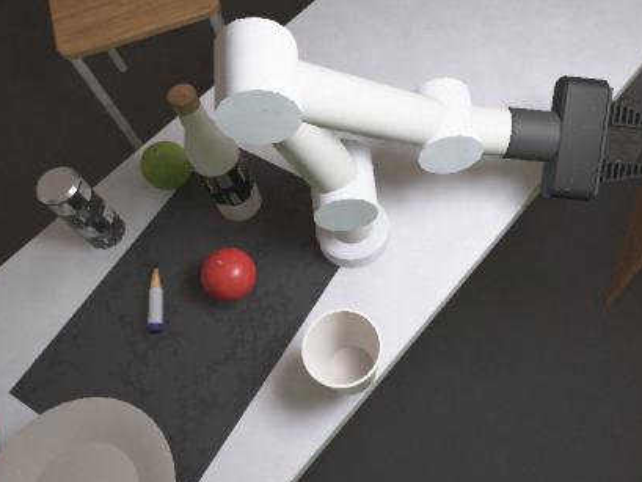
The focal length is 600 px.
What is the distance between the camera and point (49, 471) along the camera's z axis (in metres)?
0.732

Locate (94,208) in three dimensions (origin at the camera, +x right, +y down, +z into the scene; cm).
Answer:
(-28.3, -4.2, 79.0)

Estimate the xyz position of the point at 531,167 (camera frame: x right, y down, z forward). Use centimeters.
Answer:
(29.8, -10.4, 81.7)

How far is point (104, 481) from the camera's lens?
71.7 cm

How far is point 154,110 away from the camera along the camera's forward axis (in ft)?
6.914

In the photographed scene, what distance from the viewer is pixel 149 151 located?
0.847 metres

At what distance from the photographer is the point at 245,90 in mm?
484

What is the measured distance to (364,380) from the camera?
632 millimetres

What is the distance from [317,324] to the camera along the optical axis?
66.7 centimetres

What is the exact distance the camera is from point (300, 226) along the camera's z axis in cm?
83.0

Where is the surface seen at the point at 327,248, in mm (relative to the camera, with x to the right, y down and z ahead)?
(10, 10, 771)

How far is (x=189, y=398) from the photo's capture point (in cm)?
74.8
